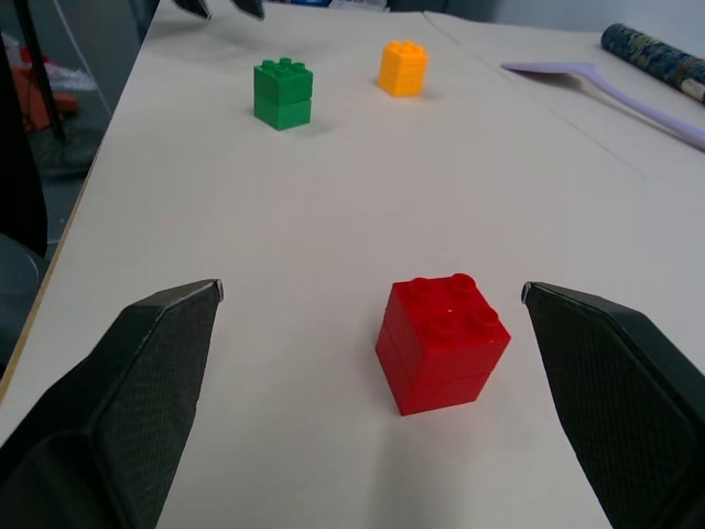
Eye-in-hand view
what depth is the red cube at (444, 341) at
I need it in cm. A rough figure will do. 14
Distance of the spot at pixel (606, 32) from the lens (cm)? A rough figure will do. 72
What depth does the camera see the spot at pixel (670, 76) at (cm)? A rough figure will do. 59
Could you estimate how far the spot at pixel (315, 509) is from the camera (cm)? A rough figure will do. 13
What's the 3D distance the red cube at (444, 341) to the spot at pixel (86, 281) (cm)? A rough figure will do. 15
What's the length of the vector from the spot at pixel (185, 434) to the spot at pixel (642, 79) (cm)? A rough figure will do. 74
